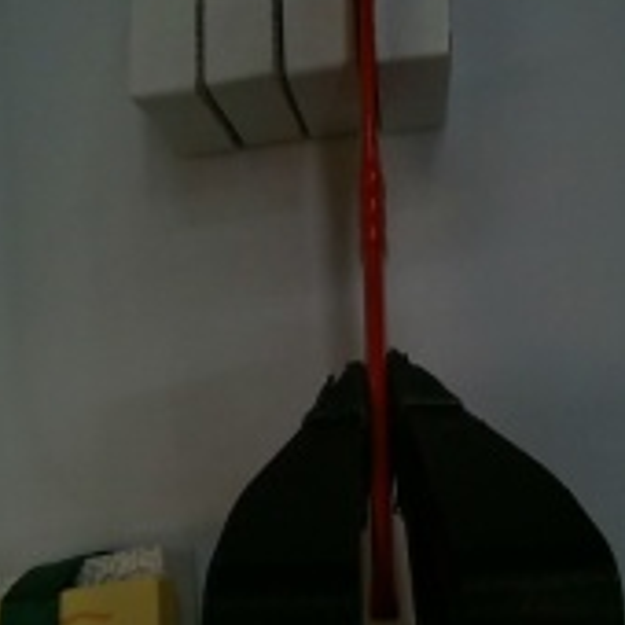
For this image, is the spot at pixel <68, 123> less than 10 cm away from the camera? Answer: nope
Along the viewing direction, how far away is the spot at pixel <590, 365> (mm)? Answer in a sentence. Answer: The range from the camera to the spot at pixel <590, 365> is 165 mm.
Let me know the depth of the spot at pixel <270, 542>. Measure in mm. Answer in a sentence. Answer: Along the camera's viewing axis, the spot at pixel <270, 542> is 79 mm out.
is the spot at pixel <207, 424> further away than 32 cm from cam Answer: nope
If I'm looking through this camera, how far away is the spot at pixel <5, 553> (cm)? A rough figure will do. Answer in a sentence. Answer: The range from the camera to the spot at pixel <5, 553> is 20 cm.
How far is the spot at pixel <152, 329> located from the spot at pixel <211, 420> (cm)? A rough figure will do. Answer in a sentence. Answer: The spot at pixel <211, 420> lies at a distance from the spot at pixel <152, 329> of about 3 cm.
